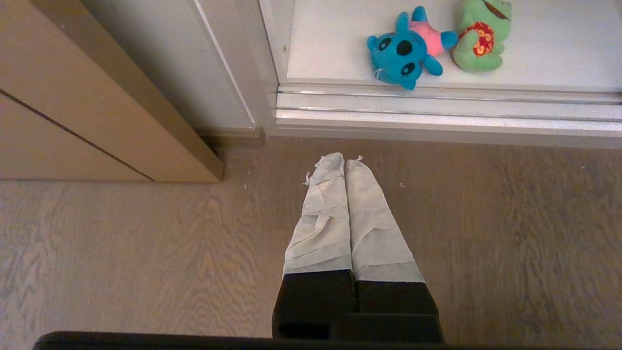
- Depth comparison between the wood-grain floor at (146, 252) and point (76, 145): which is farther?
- The wood-grain floor at (146, 252)
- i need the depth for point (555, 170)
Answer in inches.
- 28.7 in
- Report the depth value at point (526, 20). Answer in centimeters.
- 75.9 cm
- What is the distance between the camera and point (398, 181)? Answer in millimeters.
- 737 mm
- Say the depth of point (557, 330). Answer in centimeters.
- 61.9 cm
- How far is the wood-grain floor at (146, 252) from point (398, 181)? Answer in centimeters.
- 59.6 cm
